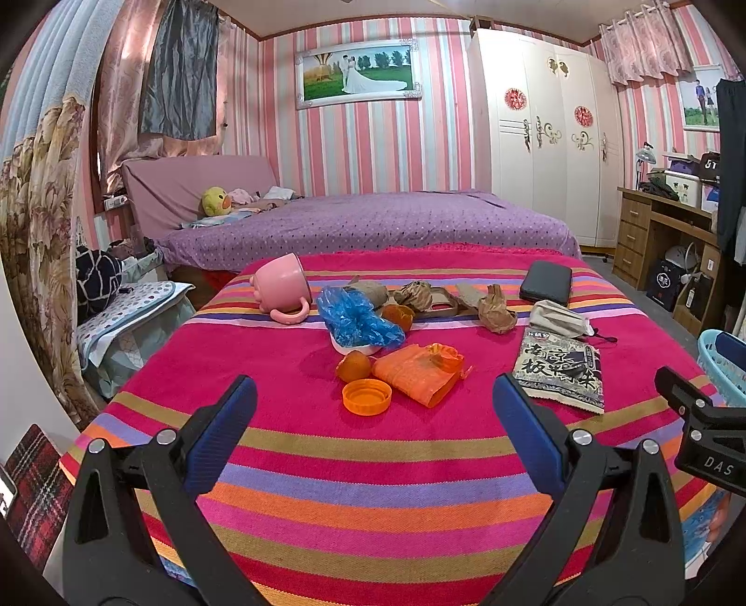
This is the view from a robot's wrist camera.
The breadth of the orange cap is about 4.1 centimeters.
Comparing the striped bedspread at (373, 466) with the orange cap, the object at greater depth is the orange cap.
